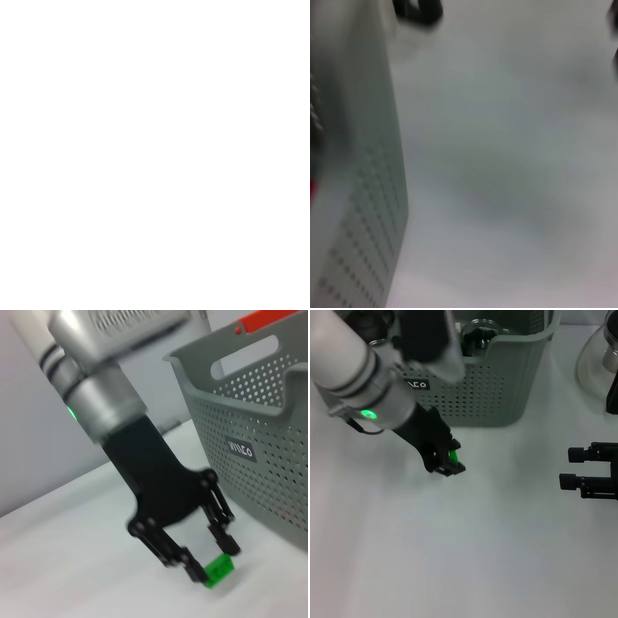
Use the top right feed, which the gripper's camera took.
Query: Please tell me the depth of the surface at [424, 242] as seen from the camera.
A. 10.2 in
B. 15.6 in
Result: A. 10.2 in
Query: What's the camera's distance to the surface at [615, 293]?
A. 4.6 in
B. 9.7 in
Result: B. 9.7 in
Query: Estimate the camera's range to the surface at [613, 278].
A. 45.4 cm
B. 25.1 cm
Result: B. 25.1 cm
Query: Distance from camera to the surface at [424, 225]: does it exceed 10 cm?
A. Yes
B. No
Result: A. Yes
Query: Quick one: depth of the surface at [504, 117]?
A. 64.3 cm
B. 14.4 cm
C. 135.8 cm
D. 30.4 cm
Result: D. 30.4 cm
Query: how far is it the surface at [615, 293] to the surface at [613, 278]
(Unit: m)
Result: 0.009 m.
